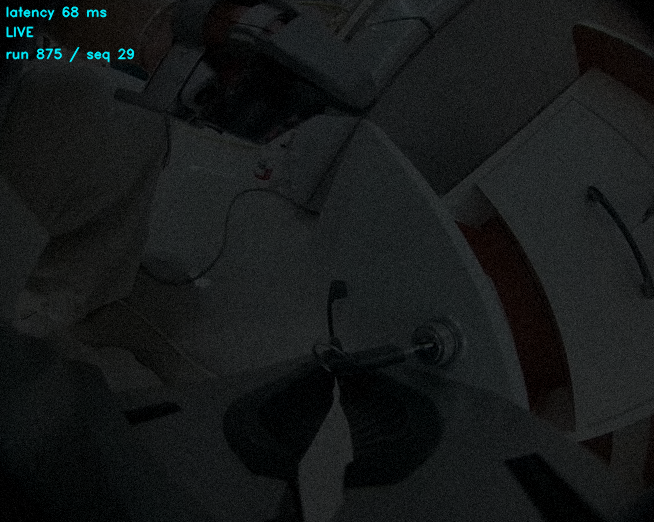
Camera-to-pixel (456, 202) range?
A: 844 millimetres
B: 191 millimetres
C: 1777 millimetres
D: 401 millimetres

B

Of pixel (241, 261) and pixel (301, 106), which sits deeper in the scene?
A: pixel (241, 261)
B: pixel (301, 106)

A

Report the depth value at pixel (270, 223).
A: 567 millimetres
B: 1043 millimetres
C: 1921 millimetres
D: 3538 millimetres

A

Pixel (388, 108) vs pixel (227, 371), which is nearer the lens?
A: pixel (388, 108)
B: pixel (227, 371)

B

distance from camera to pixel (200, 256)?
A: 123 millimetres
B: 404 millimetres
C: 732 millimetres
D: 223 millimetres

B

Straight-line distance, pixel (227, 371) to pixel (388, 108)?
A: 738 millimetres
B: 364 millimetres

A

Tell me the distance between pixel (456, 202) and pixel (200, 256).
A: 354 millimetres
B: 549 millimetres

B

